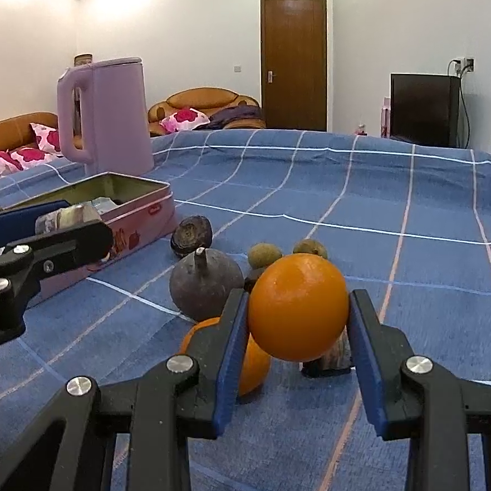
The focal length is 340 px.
**To shift the view from the large round orange at (x=299, y=298) toward the dark wrinkled fruit at (x=191, y=235), should the camera pan left or right?
1: left
2: right**
1: left

**From the camera's view, which way should the tall lilac plastic kettle at (x=117, y=145) be slid if it is meant to get closer to the large round orange at (x=299, y=298) sideways: right or left?
1: right
2: left**
1: right

**If the aim is to nudge the dark wrinkled fruit at (x=191, y=235) so it ends up further from the tall lilac plastic kettle at (x=117, y=145), should the gripper contact the dark wrinkled fruit at (x=191, y=235) on its left or right side from the camera's perspective?
1: left
2: right**
1: left

